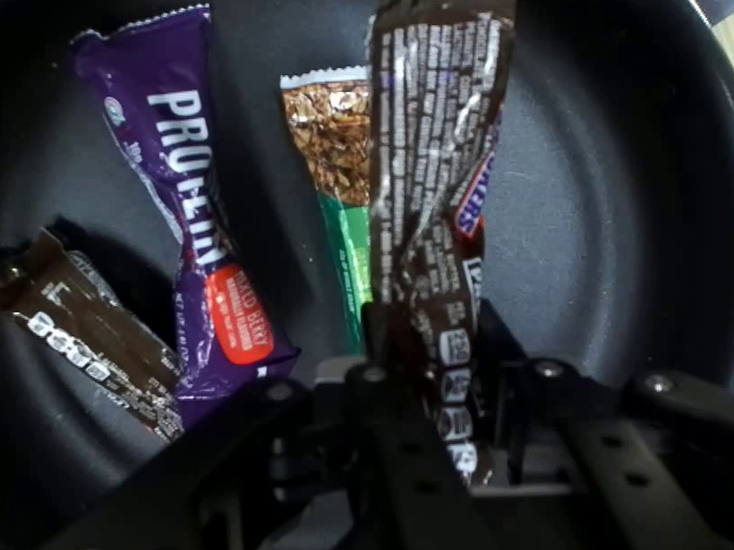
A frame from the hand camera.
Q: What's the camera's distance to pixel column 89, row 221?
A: 236 millimeters.
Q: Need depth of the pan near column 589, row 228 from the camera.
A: 251 millimeters.
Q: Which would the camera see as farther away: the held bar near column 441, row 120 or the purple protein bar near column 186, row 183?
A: The purple protein bar.
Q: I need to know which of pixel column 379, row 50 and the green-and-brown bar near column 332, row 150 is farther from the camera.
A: The green-and-brown bar near column 332, row 150.
